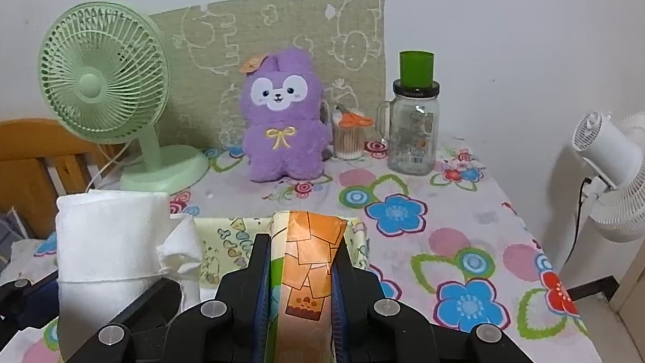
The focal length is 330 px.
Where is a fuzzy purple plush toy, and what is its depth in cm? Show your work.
Position in the image: (284, 124)
Edges: (243, 116), (321, 112)
Apparent size = √((321 − 243)² + (116 − 112)²) = 78 px
Real size ≈ 12.6 cm
Distance from the camera = focal length × real size ÷ apparent size = 330 × 12.6 ÷ 78 = 53.3 cm
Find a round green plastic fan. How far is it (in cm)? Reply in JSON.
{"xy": [105, 86], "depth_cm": 38.5}
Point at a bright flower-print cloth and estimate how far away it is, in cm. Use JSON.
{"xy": [462, 222], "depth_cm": 39.1}
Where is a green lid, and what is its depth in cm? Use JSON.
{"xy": [416, 70], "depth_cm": 44.1}
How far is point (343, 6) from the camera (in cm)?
53.3
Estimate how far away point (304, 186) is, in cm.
50.9
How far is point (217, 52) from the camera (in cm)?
58.4
